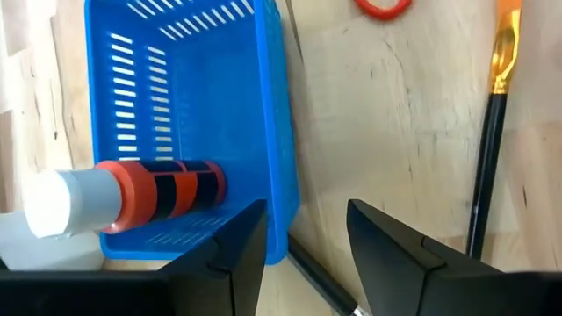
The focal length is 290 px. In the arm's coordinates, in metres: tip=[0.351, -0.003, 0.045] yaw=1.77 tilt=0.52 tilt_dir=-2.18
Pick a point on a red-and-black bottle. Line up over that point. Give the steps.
Red-and-black bottle: at (167, 190)
Where the gripper would land: (340, 195)
Offset right in the image ≈ -0.074 m
Offset up in the image ≈ 0.006 m
Image right, in the arm's axes = (cos(yaw), sin(yaw)) = (cos(1.77), sin(1.77)) = (-0.198, 0.980)
Image up, in the arm's axes = (-sin(yaw), cos(yaw)) = (-0.980, -0.198)
Move = offset right * image right + offset up * image up = -0.074 * (-0.198, 0.980) + 0.006 * (-0.980, -0.198) = (0.009, -0.074) m
Target = tip + move = (0.351, -0.003) + (0.009, -0.074) = (0.360, -0.077) m
Length of the move = sqrt(0.009^2 + (-0.074)^2) = 0.075 m
Already lined up (within 0.02 m)? 0.075 >= 0.02, so no
